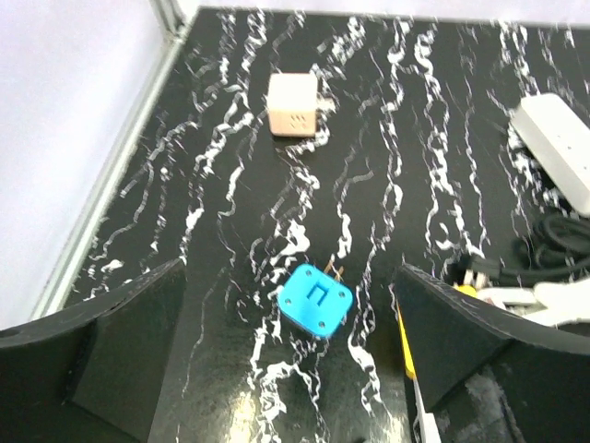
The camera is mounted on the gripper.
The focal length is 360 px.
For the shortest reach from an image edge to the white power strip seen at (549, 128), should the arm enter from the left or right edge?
right
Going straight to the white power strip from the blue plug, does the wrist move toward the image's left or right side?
right
